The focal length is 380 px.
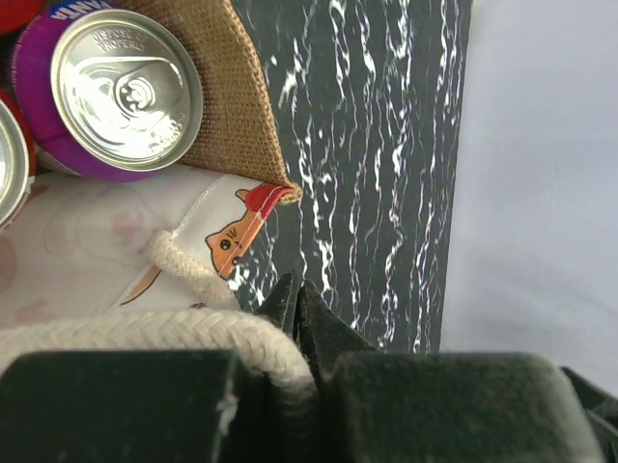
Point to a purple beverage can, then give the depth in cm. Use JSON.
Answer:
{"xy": [114, 89], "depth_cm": 13.3}

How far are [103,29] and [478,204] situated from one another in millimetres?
739

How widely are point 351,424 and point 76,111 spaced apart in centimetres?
13.9

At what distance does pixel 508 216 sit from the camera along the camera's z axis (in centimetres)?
70.9

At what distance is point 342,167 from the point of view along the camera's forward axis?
16.90 inches

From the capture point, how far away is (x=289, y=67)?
0.342 m

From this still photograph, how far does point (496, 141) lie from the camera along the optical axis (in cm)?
70.4

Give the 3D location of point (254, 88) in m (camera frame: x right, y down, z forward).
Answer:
(-0.017, -0.053, 0.137)

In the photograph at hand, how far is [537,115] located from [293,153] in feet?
1.752

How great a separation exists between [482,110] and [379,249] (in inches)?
15.60

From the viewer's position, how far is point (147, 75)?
5.46 inches

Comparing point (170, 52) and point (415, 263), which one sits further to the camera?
point (415, 263)

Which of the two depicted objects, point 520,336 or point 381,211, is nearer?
point 381,211

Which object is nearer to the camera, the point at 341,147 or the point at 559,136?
the point at 341,147

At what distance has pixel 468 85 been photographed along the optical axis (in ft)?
2.312

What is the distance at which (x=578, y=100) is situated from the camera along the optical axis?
62.3 cm

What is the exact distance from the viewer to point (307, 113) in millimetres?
371

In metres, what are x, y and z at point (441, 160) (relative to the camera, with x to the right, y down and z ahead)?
(0.238, -0.125, 0.643)
